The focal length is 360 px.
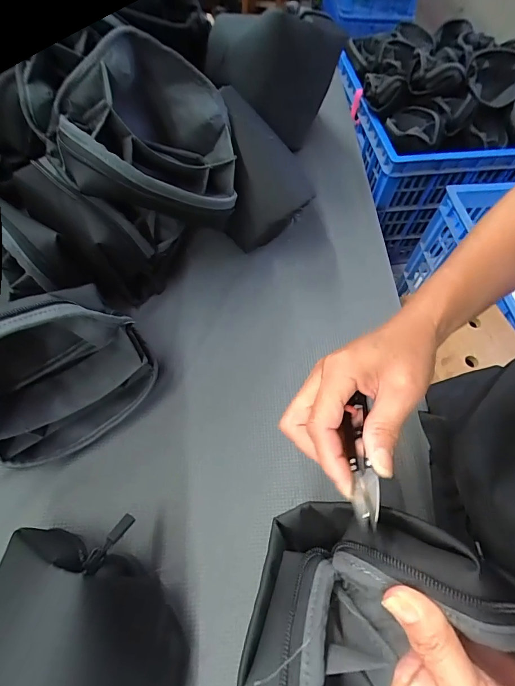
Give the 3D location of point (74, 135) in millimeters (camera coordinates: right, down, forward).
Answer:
(-150, -171, 300)

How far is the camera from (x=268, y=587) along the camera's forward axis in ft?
0.684

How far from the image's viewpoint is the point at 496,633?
0.168m

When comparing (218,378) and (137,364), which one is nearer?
(137,364)

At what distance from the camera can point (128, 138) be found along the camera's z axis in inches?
12.69

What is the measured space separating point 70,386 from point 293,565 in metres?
0.253

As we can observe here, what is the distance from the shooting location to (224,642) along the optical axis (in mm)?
291

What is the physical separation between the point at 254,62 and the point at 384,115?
723 millimetres

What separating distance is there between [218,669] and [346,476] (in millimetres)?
213

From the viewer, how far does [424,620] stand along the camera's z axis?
0.169m

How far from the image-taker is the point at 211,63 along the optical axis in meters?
0.591

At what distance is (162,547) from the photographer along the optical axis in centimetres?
32.3

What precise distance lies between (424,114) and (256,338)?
1006 mm

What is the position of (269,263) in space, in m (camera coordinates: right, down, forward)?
(0.016, -0.106, 0.487)

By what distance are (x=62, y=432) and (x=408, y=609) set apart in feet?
1.060

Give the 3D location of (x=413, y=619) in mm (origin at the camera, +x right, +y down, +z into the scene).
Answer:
(72, 128, 169)

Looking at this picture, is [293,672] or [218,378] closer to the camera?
[293,672]

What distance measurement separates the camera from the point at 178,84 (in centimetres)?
38.4

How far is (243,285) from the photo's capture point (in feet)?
1.567

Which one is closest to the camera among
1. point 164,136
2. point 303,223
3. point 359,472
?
point 359,472

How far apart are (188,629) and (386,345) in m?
0.277

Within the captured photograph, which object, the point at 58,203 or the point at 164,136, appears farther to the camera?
the point at 164,136

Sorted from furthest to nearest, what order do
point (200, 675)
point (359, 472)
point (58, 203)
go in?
1. point (58, 203)
2. point (200, 675)
3. point (359, 472)
